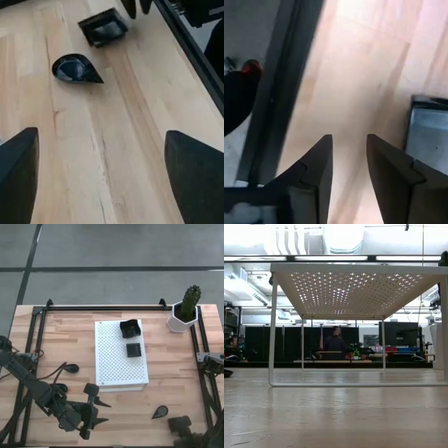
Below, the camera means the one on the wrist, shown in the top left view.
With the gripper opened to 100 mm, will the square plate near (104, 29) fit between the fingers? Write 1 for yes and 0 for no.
1
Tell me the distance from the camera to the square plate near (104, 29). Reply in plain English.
In this image, the depth of the square plate near (104, 29) is roughly 457 mm.
